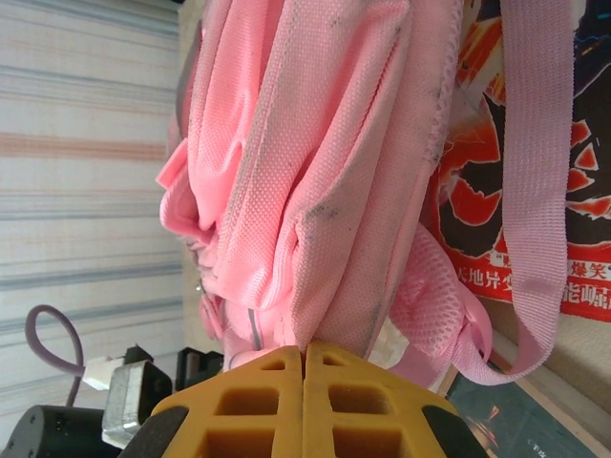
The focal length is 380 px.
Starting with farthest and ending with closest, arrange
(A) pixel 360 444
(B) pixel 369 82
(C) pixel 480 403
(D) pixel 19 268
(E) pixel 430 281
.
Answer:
(D) pixel 19 268 > (C) pixel 480 403 > (E) pixel 430 281 > (B) pixel 369 82 > (A) pixel 360 444

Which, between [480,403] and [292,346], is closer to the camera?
[292,346]

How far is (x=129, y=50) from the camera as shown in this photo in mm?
641

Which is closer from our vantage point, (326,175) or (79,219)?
(326,175)

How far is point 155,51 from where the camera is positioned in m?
0.661

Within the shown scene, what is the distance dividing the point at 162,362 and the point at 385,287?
0.758 metres

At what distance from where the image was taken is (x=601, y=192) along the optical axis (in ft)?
0.428

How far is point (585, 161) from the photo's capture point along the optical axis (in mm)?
134

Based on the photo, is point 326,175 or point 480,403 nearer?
point 326,175

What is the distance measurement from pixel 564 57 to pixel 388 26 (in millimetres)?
98

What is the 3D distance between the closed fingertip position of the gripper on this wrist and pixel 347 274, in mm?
24

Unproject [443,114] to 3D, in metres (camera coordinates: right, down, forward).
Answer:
(0.036, -0.029, 0.096)

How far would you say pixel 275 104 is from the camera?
84 millimetres

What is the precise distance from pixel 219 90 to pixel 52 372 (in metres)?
0.737

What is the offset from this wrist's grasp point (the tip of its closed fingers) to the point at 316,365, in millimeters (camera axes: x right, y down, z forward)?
(2, -5, -16)

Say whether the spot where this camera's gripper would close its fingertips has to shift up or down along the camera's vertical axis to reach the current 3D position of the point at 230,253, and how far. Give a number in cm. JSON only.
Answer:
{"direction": "up", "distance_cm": 2.7}

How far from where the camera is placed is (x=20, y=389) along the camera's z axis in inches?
24.86

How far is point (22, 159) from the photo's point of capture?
587 millimetres

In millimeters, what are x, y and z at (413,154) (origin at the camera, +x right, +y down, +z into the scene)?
(28, -18, 95)

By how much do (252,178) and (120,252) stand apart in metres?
0.674

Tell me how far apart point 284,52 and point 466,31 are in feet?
0.415

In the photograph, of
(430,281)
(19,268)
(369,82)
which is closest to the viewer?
(369,82)

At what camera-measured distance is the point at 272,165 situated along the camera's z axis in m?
0.088

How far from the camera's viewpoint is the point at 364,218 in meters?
0.094

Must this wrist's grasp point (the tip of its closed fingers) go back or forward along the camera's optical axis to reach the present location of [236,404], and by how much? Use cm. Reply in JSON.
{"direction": "back", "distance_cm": 2.1}

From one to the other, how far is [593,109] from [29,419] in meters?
0.394

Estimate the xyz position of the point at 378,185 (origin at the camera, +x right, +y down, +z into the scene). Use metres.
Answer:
(0.019, -0.010, 0.094)
